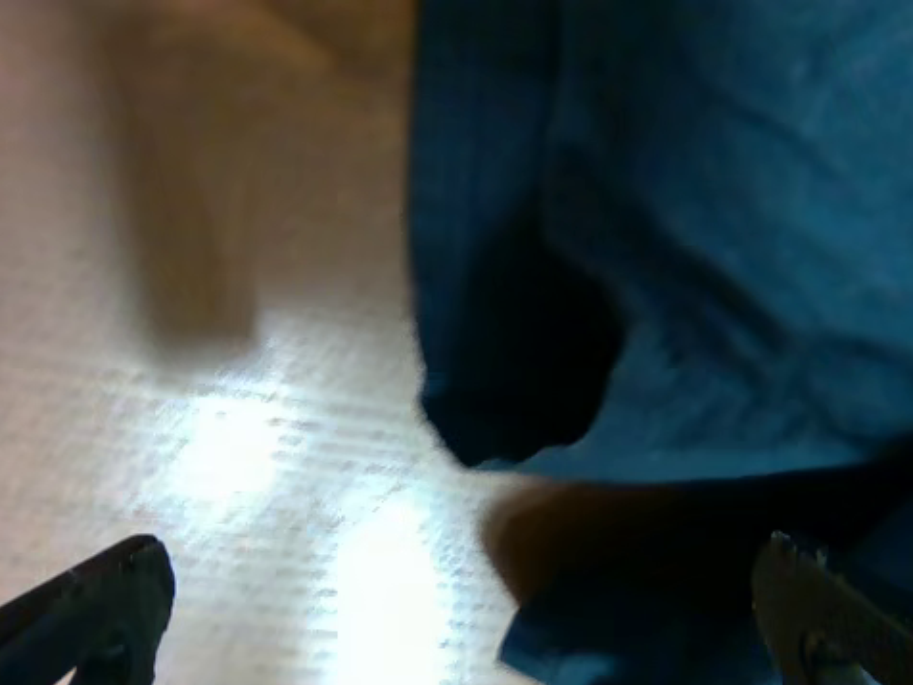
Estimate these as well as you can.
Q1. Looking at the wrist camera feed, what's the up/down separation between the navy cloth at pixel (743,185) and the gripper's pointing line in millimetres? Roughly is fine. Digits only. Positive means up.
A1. +41

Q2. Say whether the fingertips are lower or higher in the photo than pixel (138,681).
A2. higher

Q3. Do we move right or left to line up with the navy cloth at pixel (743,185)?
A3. right

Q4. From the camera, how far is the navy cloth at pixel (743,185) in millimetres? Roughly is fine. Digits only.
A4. 152

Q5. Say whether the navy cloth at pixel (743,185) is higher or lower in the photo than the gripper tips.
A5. higher

